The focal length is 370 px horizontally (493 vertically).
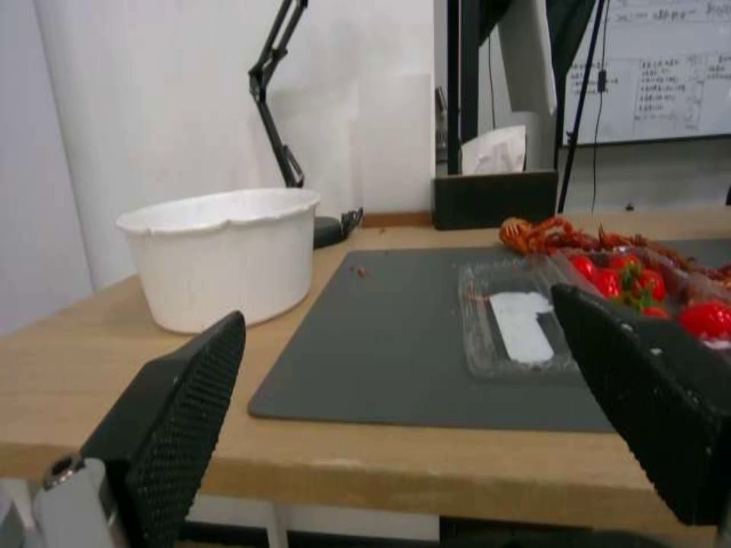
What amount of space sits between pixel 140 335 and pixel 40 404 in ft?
0.353

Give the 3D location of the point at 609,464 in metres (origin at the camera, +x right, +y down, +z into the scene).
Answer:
(0.131, 0.074, 0.196)

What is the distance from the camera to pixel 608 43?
2291 mm

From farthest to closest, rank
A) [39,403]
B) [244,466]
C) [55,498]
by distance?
1. [39,403]
2. [244,466]
3. [55,498]

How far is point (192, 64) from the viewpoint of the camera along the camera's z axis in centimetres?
83.9

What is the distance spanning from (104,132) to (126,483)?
1071mm

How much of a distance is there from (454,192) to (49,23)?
97.7 centimetres

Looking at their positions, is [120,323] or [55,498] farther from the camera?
[120,323]

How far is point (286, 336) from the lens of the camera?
14.45 inches

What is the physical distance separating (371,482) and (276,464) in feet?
0.186

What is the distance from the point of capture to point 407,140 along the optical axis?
2.508 feet

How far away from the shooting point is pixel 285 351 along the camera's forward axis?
0.337 m

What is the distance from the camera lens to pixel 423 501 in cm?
20.5

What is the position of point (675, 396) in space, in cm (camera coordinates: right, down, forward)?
(6.1, 1.7, 7.2)

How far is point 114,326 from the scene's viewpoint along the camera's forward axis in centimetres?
42.2

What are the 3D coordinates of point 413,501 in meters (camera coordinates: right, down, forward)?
(0.028, 0.093, 0.206)

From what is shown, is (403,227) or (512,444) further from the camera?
(403,227)

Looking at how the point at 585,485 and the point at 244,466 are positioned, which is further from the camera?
the point at 244,466

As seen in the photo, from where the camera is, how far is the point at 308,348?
0.340 m

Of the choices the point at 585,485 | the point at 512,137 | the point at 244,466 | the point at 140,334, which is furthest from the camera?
the point at 512,137

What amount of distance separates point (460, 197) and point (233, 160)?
526 millimetres

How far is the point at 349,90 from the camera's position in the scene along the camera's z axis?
2.626ft

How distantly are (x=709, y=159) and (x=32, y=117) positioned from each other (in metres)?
3.578
